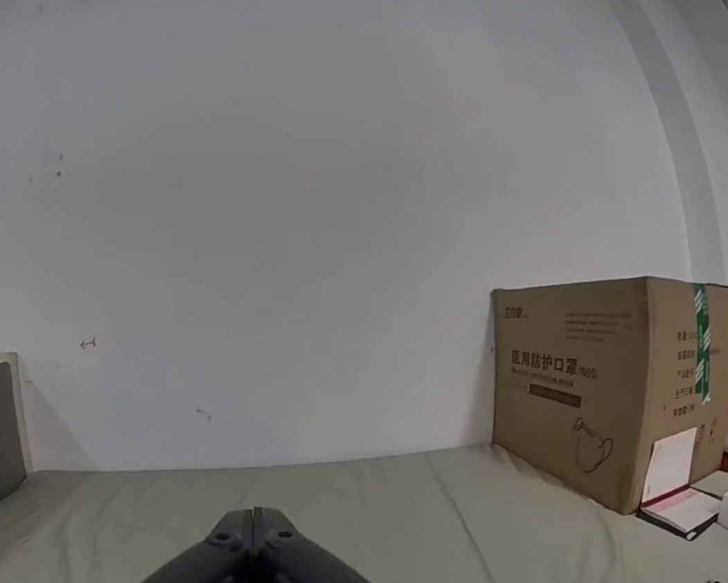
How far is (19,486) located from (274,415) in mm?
800

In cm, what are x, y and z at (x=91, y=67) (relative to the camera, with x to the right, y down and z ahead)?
(-83.1, -80.9, 97.8)

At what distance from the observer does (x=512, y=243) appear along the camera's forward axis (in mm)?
1327

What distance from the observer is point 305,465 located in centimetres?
103.9

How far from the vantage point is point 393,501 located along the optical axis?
81.5 cm

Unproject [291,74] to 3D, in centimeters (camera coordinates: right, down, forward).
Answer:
(-19.1, -71.2, 116.4)

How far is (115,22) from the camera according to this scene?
1.011 metres

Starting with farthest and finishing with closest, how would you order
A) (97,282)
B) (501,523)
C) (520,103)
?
1. (520,103)
2. (97,282)
3. (501,523)

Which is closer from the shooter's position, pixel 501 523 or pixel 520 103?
pixel 501 523

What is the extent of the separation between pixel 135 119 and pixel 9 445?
3.474 feet

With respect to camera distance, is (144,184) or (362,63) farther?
(362,63)

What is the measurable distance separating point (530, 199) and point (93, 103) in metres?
1.507

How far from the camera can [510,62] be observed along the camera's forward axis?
1422 mm

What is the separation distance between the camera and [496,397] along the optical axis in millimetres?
1258

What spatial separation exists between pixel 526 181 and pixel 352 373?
0.931m

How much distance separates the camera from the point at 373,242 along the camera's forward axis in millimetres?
1186

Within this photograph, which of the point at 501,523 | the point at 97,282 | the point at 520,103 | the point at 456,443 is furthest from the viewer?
the point at 520,103

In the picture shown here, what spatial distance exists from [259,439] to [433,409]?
1.793 feet

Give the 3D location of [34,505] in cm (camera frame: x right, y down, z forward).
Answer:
(-76.3, 50.4, 60.2)

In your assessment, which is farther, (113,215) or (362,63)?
(362,63)

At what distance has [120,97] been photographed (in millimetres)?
1002

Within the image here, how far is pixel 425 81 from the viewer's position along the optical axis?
1.298 m

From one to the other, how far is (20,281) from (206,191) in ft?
2.117
